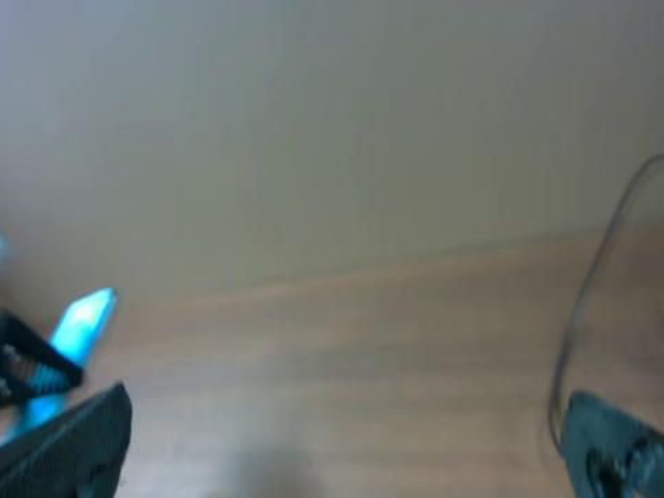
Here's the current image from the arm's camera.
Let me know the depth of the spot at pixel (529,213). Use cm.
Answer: Approx. 58.3 cm.
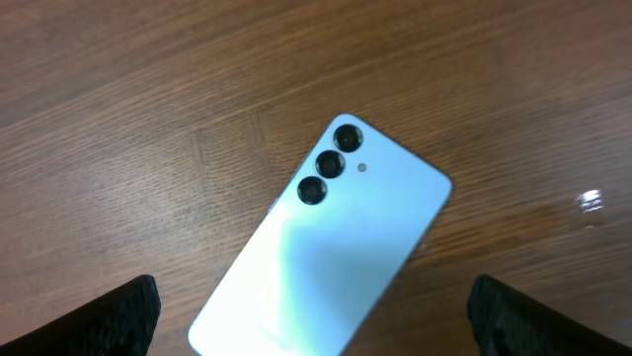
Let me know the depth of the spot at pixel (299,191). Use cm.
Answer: Approx. 16.7 cm.
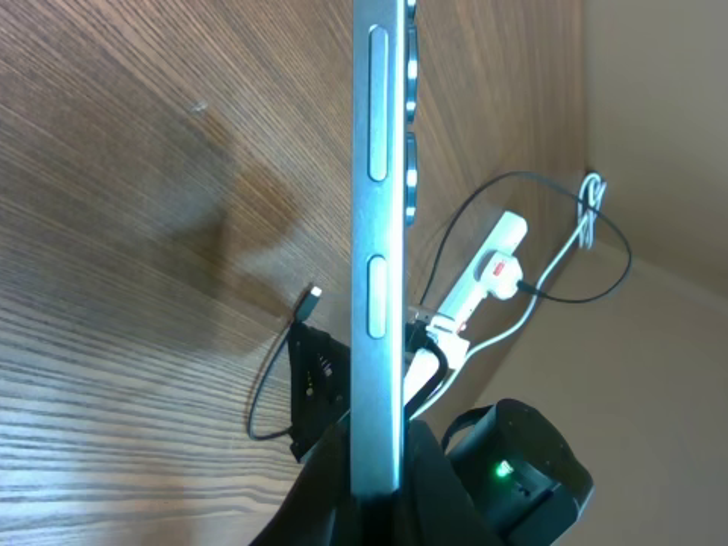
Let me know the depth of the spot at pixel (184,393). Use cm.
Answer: Approx. 36.0 cm.
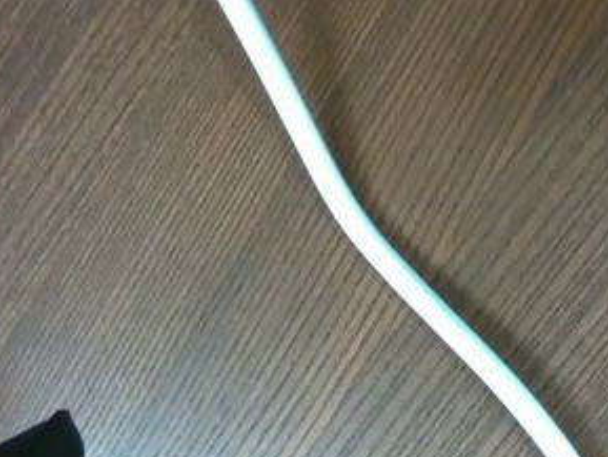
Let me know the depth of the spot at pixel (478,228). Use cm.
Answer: Approx. 19.3 cm.
